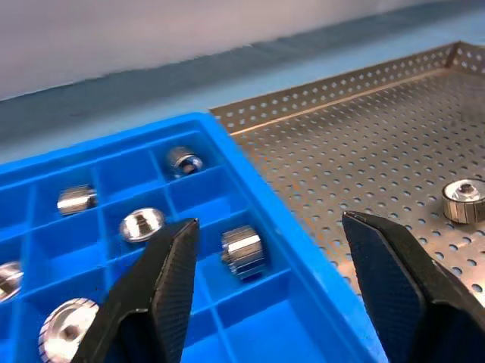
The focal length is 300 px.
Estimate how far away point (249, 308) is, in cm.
19.6
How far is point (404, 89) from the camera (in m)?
0.449
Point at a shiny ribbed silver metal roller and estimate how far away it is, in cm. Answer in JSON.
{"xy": [464, 196], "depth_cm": 25.5}
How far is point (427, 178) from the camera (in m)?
0.314
